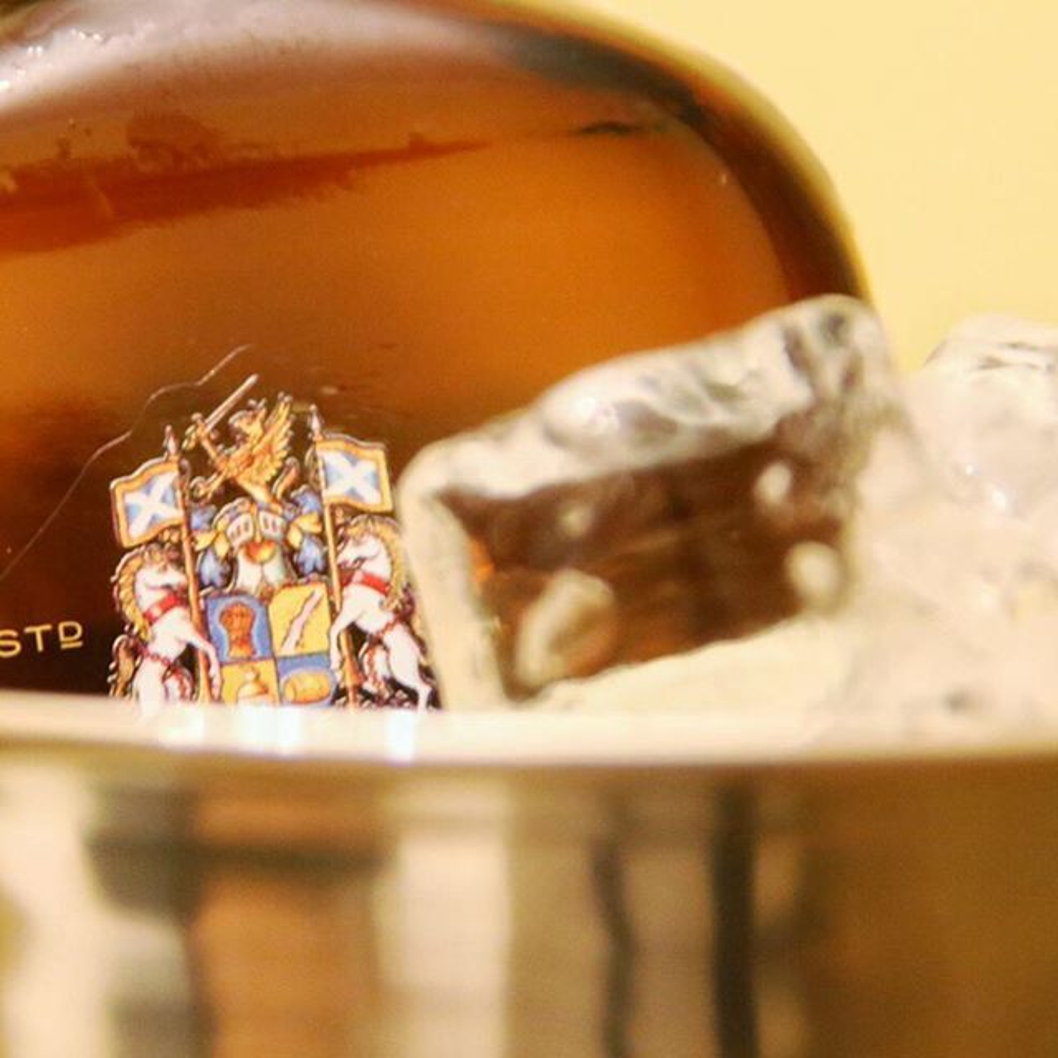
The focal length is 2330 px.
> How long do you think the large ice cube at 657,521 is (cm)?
3.7
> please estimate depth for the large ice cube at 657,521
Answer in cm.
16.6
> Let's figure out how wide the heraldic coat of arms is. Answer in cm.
2.9
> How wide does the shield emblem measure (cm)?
1.1
